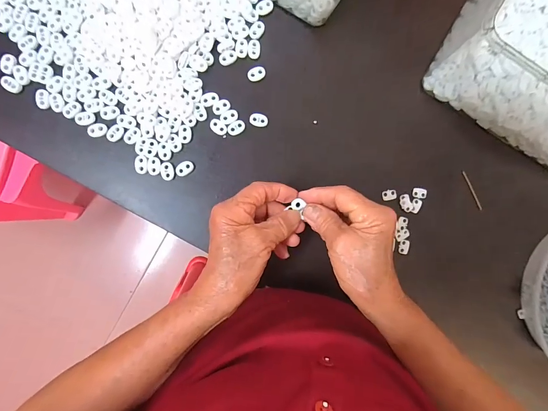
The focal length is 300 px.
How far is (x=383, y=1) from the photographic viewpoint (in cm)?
36.8

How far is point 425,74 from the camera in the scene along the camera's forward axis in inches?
15.10

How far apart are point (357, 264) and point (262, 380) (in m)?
0.112

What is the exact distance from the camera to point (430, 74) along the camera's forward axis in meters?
0.380

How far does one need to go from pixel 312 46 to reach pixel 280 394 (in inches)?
14.87

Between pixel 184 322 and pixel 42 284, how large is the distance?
6.375 ft

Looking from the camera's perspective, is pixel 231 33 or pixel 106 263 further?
pixel 106 263

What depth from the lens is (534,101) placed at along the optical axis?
13.89 inches

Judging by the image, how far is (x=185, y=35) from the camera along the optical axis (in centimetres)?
35.5

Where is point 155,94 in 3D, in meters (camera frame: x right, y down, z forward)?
(-0.144, -0.135, 0.359)

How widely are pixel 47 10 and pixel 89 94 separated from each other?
107 mm

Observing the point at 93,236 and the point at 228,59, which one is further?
the point at 93,236

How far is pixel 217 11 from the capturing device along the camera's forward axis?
360 mm

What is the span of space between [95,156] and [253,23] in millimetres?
257

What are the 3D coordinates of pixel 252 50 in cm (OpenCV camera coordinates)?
(-2.7, -19.6, 37.2)

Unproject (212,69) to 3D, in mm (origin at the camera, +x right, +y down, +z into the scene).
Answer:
(-77, -171, 370)

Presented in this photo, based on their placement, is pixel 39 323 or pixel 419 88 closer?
pixel 419 88

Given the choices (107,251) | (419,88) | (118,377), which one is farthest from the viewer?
(107,251)

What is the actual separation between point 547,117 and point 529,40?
0.321ft

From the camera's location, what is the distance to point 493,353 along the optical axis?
1.345ft

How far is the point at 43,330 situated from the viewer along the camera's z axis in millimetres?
1698

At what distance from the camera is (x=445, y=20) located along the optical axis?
38.4 cm

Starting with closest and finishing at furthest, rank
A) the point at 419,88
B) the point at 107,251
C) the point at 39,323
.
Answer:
the point at 419,88
the point at 39,323
the point at 107,251
